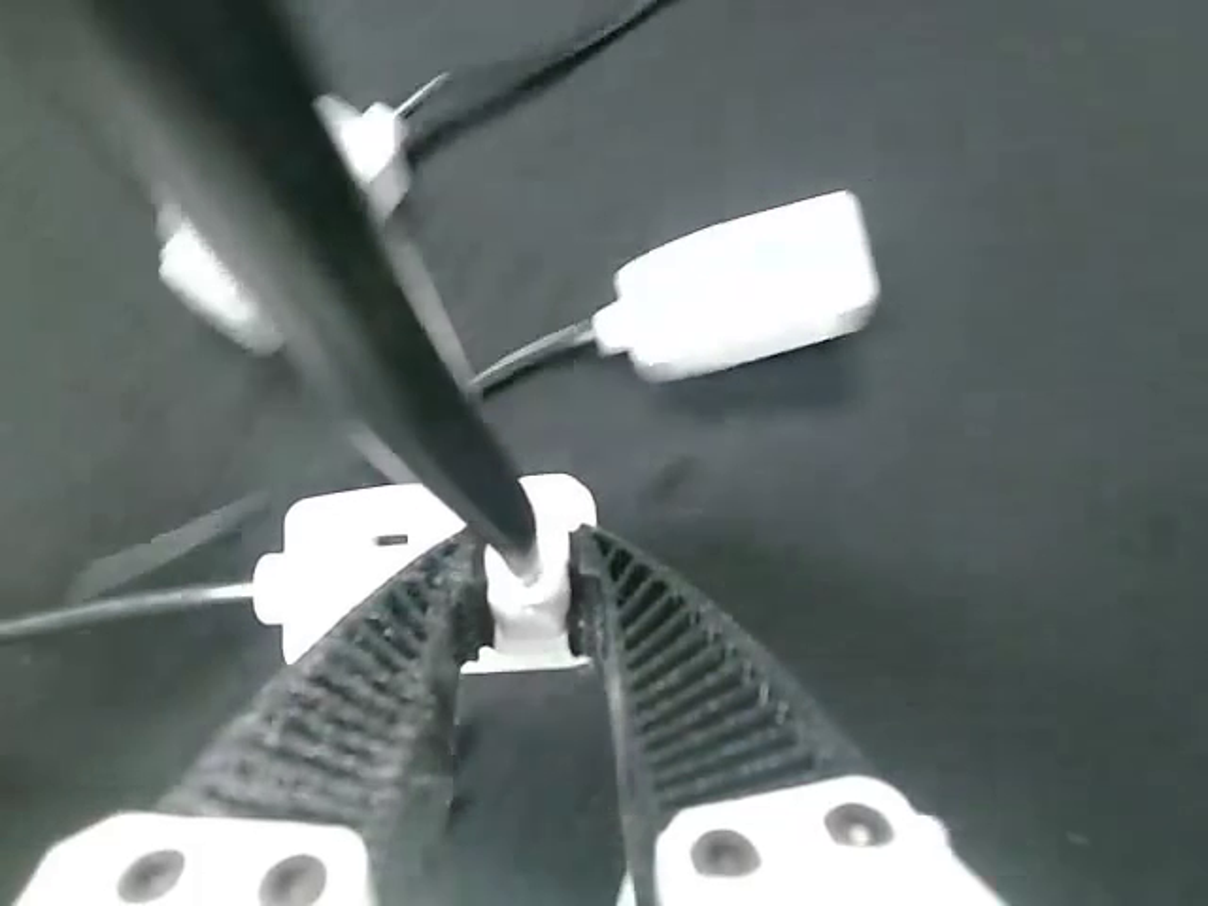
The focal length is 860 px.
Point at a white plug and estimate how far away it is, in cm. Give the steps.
Pixel: (774, 282)
Edges: (594, 331), (871, 254)
Span in pixels = √((871 - 594)² + (331 - 254)²) = 288 px
Physical span ≈ 6.5 cm
Depth = focal length × physical span / span in pixels = 860 × 6.5 / 288 = 19.4 cm
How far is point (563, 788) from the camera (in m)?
0.186
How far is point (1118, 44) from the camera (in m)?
0.245
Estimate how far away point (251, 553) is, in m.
0.201
